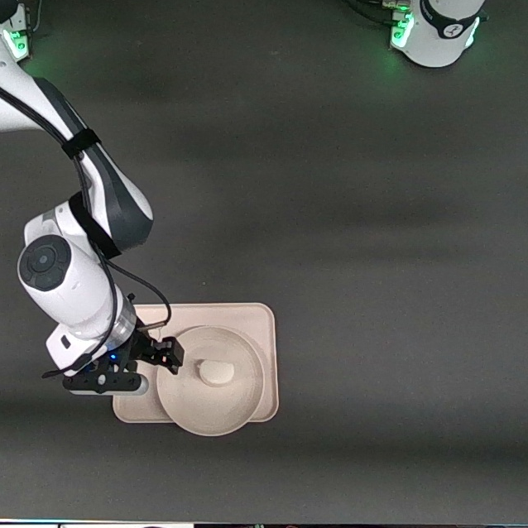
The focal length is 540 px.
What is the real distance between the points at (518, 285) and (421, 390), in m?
0.286
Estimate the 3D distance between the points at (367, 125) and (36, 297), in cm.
84.7
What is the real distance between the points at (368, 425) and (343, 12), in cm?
93.2
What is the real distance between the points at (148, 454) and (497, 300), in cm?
71.8
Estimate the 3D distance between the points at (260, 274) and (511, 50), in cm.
79.2
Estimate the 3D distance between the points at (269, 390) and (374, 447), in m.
0.206
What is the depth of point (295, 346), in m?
1.024
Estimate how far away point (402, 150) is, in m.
1.154
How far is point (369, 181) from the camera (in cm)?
113.5
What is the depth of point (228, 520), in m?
0.927
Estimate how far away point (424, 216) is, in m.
1.100
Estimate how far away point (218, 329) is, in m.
1.024
